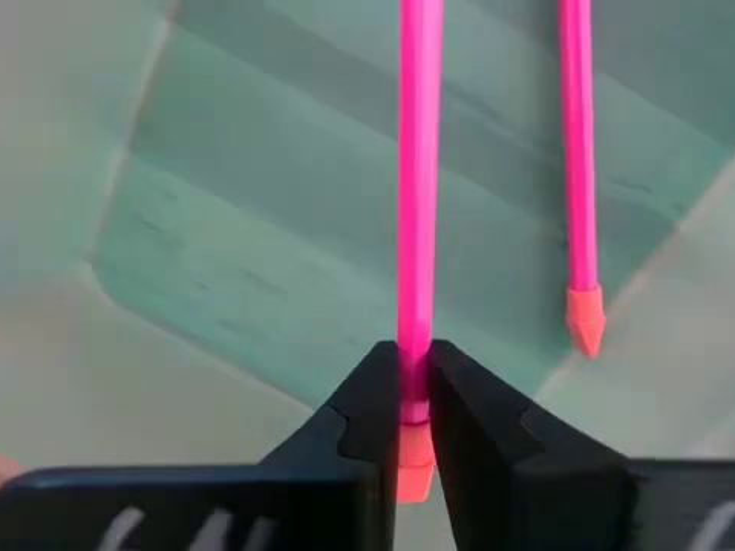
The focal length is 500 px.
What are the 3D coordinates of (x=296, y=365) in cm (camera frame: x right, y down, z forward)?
(-2.7, 3.4, 19.0)

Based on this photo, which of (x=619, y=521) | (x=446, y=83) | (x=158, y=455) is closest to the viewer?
(x=619, y=521)

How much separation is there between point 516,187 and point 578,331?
0.172 ft

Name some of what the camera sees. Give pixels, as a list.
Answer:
- pink pencil (411,184)

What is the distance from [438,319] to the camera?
17.7 cm

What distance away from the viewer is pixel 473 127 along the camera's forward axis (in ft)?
0.501

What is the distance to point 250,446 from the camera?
0.206m

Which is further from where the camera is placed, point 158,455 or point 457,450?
point 158,455

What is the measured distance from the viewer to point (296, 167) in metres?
0.163

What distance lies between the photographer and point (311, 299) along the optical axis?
0.589ft

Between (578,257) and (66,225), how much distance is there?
0.584 feet

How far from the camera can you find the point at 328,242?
17.1 cm

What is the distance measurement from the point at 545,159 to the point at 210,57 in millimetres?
109

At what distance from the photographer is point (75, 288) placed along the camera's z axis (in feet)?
0.620

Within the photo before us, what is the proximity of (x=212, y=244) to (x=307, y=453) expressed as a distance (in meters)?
0.130

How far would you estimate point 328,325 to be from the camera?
7.17 inches

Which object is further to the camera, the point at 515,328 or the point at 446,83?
the point at 515,328

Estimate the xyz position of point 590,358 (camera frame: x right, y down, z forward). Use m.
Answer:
(0.079, 0.030, 0.175)
